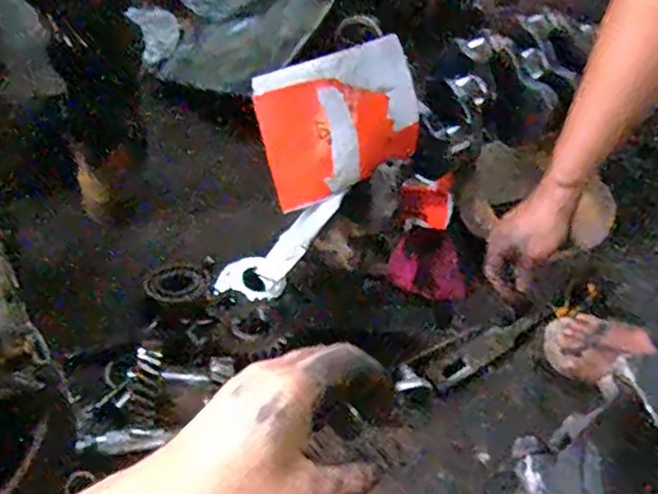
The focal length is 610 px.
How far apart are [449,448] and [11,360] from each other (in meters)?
0.549

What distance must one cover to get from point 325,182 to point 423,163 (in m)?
0.185

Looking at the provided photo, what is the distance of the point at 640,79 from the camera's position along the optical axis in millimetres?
582

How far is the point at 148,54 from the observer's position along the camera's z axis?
1.210 meters

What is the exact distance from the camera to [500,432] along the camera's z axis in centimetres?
84.6

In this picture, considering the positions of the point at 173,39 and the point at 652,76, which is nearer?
the point at 652,76

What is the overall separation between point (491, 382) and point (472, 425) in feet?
0.259

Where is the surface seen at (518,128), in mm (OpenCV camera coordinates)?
(295, -185, 998)

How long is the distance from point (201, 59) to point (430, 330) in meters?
0.738

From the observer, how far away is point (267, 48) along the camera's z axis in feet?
4.231

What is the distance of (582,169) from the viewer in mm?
625

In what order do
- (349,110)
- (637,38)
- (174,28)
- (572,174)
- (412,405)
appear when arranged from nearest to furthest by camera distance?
(637,38) → (572,174) → (349,110) → (412,405) → (174,28)

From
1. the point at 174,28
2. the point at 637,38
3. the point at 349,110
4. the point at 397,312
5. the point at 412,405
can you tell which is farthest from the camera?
the point at 174,28

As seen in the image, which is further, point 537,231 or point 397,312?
point 397,312

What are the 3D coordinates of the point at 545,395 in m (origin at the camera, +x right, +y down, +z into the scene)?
(0.301, 0.208, 0.889)

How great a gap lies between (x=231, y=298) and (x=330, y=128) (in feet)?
0.938

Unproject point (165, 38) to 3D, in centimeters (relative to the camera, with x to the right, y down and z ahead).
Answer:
(-33.9, -43.1, 124.6)

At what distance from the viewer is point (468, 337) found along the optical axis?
0.943 m

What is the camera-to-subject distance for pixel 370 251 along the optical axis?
0.963m

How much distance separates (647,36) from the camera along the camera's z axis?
0.562m

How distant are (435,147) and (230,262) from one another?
0.346 meters

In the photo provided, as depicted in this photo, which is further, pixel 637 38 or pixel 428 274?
pixel 428 274

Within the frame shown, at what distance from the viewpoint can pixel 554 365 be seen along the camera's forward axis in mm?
925
